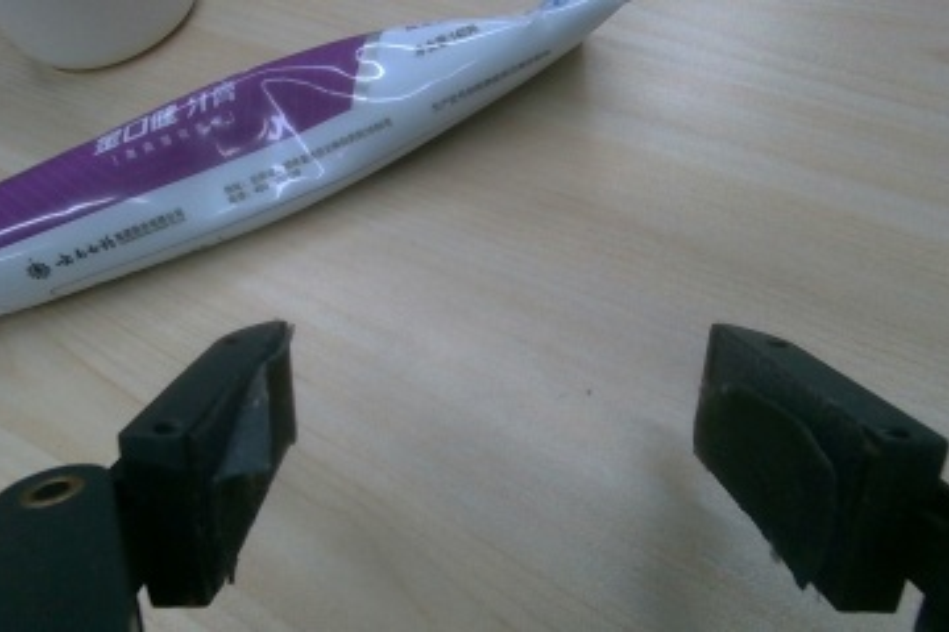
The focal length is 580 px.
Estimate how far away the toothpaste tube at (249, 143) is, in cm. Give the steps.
True span: about 3.7 cm
Edges: (222, 80), (281, 218)
Span in the image = sqrt((281 - 222)^2 + (218 - 80)^2) = 150 px
Depth = focal length * true span / span in the image = 580 * 3.7 / 150 = 14.3 cm
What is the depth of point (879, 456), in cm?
6.0
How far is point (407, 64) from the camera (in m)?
0.140
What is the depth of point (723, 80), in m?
0.161
